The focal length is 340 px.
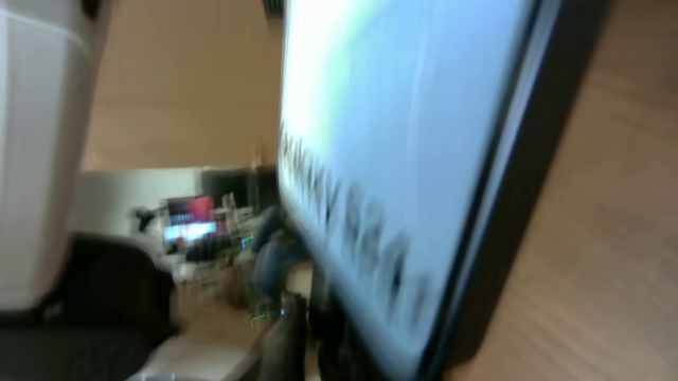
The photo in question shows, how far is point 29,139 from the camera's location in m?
0.15

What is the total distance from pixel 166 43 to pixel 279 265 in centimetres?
122.1

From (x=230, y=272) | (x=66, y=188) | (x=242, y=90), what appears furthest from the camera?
(x=230, y=272)

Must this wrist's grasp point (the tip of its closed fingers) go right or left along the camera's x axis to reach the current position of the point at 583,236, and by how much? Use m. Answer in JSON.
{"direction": "right", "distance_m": 0.179}

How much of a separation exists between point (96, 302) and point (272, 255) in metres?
1.47

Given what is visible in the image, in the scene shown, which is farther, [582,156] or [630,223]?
[582,156]

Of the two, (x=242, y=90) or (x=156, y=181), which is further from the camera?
(x=156, y=181)

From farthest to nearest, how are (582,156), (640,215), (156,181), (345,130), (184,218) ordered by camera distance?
1. (156,181)
2. (184,218)
3. (582,156)
4. (640,215)
5. (345,130)

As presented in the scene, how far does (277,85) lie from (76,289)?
2.049ft

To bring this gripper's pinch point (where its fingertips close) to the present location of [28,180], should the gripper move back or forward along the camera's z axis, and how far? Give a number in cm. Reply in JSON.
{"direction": "forward", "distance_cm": 6.3}

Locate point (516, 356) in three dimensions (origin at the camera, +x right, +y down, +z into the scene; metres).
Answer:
(0.163, 0.152, 0.308)

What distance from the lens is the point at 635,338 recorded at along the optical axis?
0.22 m

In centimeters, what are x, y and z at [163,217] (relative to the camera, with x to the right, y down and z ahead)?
(-113.2, 19.0, 224.7)

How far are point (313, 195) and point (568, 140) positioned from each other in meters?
0.25

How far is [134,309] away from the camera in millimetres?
237

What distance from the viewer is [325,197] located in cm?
7.1

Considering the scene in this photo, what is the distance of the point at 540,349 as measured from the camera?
0.934ft

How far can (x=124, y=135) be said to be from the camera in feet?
2.31

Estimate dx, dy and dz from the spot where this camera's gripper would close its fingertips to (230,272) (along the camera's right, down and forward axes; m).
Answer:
(-0.537, 0.393, 1.650)

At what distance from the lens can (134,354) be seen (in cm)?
21.8

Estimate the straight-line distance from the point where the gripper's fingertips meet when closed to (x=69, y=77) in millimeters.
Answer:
152

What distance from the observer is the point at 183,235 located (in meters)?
2.22

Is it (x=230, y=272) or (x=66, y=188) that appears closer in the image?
(x=66, y=188)

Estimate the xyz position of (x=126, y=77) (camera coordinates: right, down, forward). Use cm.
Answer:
(-41.2, -21.8, 67.1)

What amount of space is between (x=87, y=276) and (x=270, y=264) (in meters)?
1.48

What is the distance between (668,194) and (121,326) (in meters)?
0.35

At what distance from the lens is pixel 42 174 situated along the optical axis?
16.1 cm
